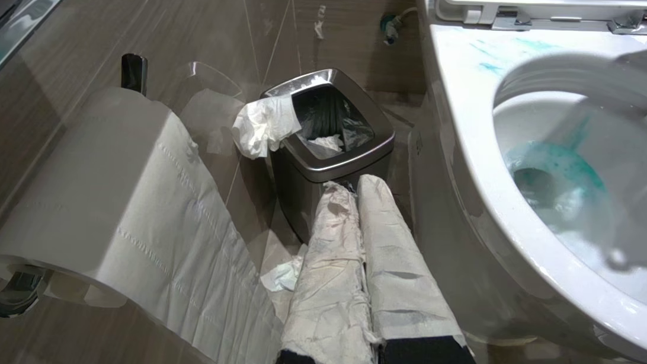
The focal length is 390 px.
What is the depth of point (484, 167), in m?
0.433
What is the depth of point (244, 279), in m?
0.362
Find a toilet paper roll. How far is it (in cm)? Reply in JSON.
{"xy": [118, 220], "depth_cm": 17.6}
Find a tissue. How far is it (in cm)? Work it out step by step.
Pixel: (266, 123)
Edges: (233, 138), (296, 116)
Size in pixels = sqrt((296 - 233)^2 + (138 - 116)^2) = 67 px
True size ≈ 10.3 cm
Distance from the camera = focal length * true size / size in pixels = 390 * 10.3 / 67 = 60.0 cm
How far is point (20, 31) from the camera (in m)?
0.195
